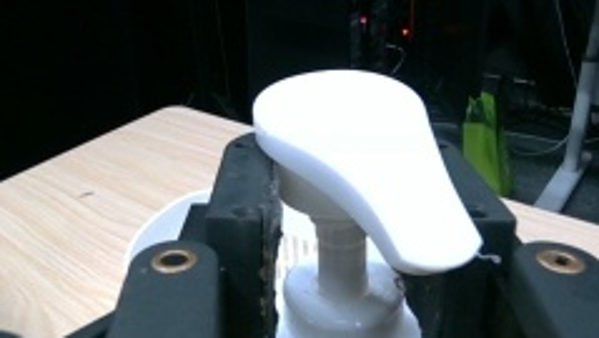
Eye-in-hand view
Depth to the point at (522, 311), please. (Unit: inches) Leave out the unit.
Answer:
2.7
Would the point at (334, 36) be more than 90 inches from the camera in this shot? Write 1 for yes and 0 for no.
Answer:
0
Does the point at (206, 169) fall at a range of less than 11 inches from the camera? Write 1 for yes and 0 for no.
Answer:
0
